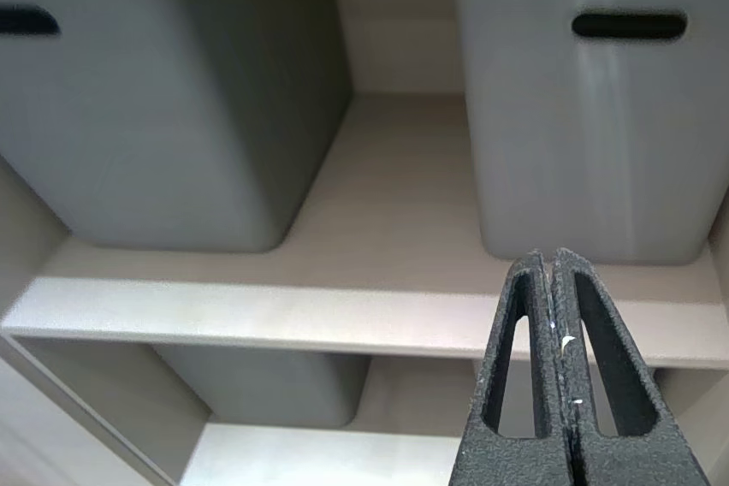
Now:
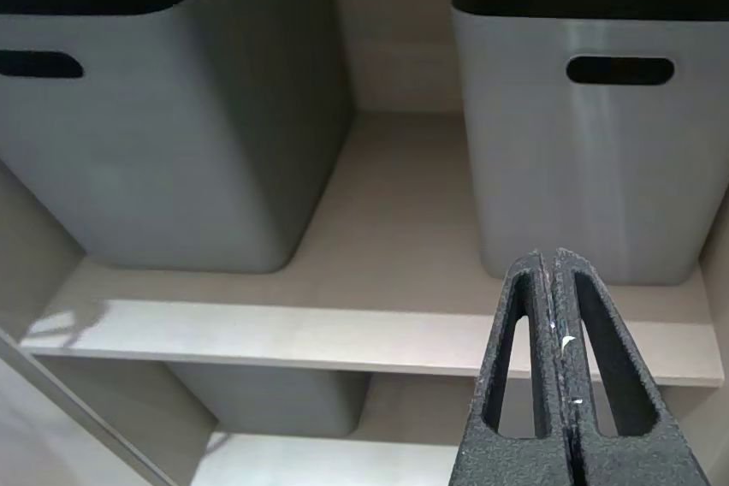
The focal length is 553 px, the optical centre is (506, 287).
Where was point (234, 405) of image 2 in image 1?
[226, 392]
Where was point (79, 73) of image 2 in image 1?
[54, 30]
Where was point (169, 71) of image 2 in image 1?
[151, 29]
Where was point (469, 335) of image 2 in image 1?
[469, 315]
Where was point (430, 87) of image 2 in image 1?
[429, 66]
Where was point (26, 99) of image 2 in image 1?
[0, 61]
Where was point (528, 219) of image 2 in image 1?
[530, 193]
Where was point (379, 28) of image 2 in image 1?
[376, 3]
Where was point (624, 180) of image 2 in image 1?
[631, 150]
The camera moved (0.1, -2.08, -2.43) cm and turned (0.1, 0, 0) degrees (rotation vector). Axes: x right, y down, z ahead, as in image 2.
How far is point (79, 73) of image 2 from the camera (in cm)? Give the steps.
Same point in image 1: (54, 30)
Lens distortion: too large to triangulate
Estimated depth: about 43.7 cm
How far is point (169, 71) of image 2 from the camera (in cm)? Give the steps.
Same point in image 1: (151, 29)
Lens distortion: small
With the camera's turn undone = (151, 29) rotated by (-0.1, 0, 0) degrees = (151, 30)
Parallax in y = 30 - 71 = -41 px
Pixels from centre = 30 - 287 = -257 px
Depth = (focal length * move down - pixels from centre * move ahead) / parallax = (553 * (-2.08) - (-257) * (-2.43)) / (-41) = (-1150.24 - 624.51) / (-41) = -1774.75 / (-41) = 43.3 cm
